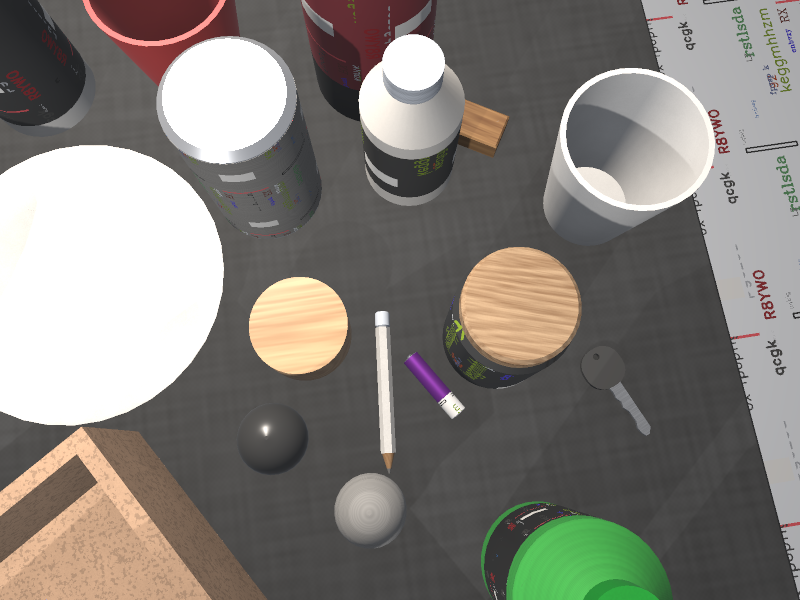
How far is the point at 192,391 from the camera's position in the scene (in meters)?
0.41

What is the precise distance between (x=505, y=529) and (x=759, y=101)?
44.82 inches

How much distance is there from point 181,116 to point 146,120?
0.495 feet

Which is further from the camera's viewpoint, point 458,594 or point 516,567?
point 458,594

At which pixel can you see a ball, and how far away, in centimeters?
(370, 510), 35.7 centimeters

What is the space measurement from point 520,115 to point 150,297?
10.36 inches

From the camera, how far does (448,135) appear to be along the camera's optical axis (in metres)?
0.36

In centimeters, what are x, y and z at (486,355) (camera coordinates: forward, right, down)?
(32.2, 4.1, 2.6)

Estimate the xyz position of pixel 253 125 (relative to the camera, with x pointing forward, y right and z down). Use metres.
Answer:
(0.315, -0.068, -0.080)

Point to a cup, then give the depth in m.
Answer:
(625, 154), 0.413 m

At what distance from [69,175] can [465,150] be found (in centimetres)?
25.0

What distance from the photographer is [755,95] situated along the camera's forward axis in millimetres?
1215

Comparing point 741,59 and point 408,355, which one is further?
point 741,59

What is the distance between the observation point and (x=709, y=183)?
1.18 metres

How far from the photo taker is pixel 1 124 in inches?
17.60

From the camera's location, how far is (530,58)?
1.509 feet

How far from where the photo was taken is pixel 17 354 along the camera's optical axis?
406mm

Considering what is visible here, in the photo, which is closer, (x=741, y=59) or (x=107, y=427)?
(x=107, y=427)

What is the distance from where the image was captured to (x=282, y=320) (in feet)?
1.26
